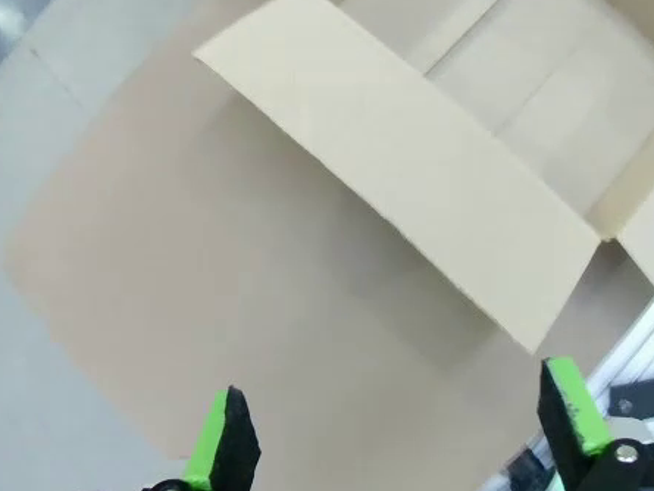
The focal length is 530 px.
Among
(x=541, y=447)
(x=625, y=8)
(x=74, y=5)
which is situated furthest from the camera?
(x=74, y=5)

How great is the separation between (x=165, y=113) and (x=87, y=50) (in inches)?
46.99

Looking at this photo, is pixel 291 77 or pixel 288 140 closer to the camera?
pixel 291 77

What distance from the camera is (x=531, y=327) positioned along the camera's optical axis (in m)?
0.37

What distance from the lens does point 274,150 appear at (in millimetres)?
545

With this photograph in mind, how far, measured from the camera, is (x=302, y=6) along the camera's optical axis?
0.43 m

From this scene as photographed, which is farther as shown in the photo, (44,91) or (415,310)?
(44,91)

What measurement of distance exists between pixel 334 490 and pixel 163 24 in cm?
140.0

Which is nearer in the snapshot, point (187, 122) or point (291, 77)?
point (291, 77)

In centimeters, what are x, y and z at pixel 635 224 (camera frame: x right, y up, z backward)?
(26.0, 1.8, -39.6)

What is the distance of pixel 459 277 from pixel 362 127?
0.14 meters

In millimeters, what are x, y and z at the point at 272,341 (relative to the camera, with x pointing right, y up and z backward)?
(-57, -100, -544)

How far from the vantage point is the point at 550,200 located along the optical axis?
16.32 inches

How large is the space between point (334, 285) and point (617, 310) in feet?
0.99

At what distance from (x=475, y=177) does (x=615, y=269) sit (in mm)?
217

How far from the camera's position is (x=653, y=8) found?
43.7 centimetres

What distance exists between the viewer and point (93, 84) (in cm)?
148.5

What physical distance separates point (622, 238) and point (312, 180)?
0.30 meters

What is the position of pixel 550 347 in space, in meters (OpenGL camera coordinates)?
(0.231, -0.106, -0.509)

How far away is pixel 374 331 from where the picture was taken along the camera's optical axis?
1.746ft

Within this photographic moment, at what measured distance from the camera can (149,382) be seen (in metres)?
0.56

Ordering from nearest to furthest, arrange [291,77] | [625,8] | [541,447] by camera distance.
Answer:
[291,77]
[625,8]
[541,447]

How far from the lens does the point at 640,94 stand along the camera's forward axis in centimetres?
49.8
